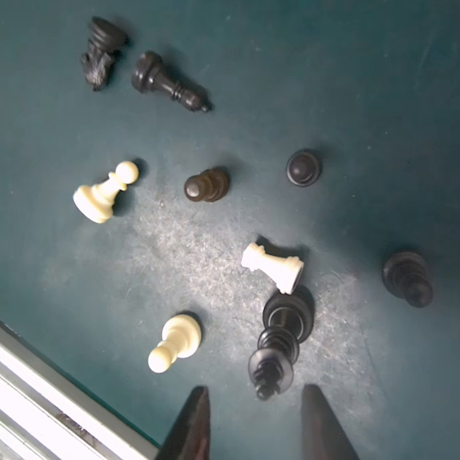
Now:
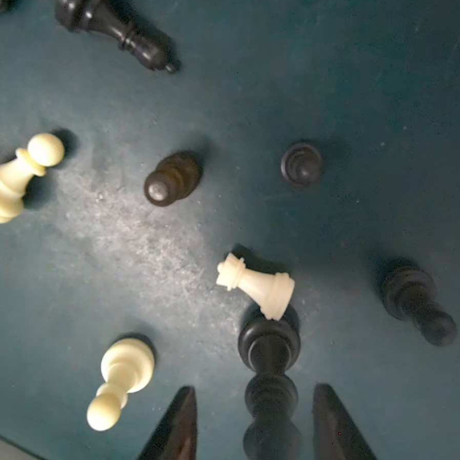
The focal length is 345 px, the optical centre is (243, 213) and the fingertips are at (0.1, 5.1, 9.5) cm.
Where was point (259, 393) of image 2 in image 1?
[270, 338]
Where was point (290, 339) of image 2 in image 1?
[303, 313]
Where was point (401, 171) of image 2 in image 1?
[387, 167]
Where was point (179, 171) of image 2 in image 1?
[210, 177]
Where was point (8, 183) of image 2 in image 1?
[104, 195]
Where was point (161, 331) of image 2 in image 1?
[206, 309]
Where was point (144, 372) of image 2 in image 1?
[192, 340]
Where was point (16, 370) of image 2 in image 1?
[105, 339]
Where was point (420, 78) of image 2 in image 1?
[394, 92]
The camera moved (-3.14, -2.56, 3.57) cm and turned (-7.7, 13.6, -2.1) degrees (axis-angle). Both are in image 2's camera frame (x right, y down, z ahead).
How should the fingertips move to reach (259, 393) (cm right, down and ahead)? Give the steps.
Same point in image 1: (270, 338)
Lens distortion: small
With the camera's turn undone = (270, 338) rotated by (7.7, -13.6, 2.1) degrees = (184, 288)
Disparity in y = 288 - 393 = -105 px
Pixels from centre = 288 - 213 = 75 px
Depth = (focal length * move down - pixels from centre * move ahead) / disparity = (345 * (-2.56) - 75 * 3.57) / (-105) = (-883.2 - 267.75) / (-105) = -1150.95 / (-105) = 11.0 cm
Right of the camera ~ 0.5 cm
Down from the camera ~ 5.4 cm
From the fingertips = (right, down, depth) - fingertips = (0.5, 5.4, 11.0) - (0.1, 5.1, 9.5) = (0.4, 0.3, 1.5) cm
Would closing now pinch that exact spot? maybe
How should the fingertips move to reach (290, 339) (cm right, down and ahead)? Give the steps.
Same point in image 1: (303, 313)
Lens distortion: small
With the camera's turn undone = (303, 313) rotated by (7.7, -13.6, 2.1) degrees = (217, 264)
Disparity in y = 264 - 339 = -75 px
Pixels from centre = 264 - 213 = 51 px
Depth = (focal length * move down - pixels from centre * move ahead) / disparity = (345 * (-2.56) - 51 * 3.57) / (-75) = (-883.2 - 182.07) / (-75) = -1065.27 / (-75) = 14.2 cm
Right of the camera ~ 1.9 cm
Down from the camera ~ 4.8 cm
From the fingertips = (right, down, depth) - fingertips = (1.9, 4.8, 14.2) - (0.1, 5.1, 9.5) = (1.8, -0.3, 4.7) cm
Would closing now pinch that exact spot? no
